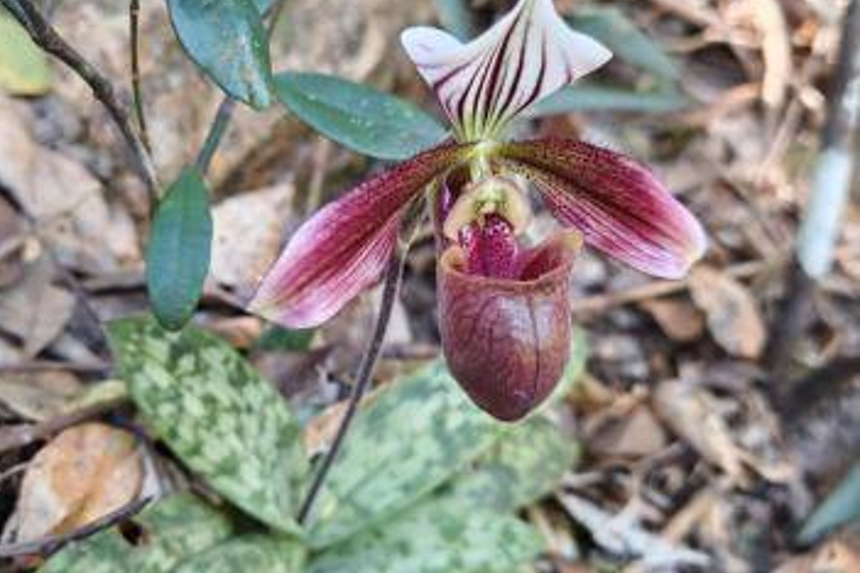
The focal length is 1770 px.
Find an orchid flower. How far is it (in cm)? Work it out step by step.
Pixel: (493, 209)
Edge pixels: (322, 322), (606, 52)
Size in pixels = sqrt((606 - 322)^2 + (322 - 52)^2) = 392 px
True size: about 10.1 cm
Distance from the camera = focal length * true size / size in pixels = 1770 * 10.1 / 392 = 45.6 cm
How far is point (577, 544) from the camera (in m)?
0.620
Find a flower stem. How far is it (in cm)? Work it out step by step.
Pixel: (361, 375)
Edge pixels: (302, 522), (410, 233)
Size in pixels = sqrt((410 - 302)^2 + (522 - 233)^2) = 309 px
True size: about 8.3 cm
Distance from the camera = focal length * true size / size in pixels = 1770 * 8.3 / 309 = 47.5 cm
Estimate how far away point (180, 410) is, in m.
0.523
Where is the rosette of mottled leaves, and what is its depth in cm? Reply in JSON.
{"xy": [344, 569], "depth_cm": 54.8}
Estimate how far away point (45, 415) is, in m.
0.533
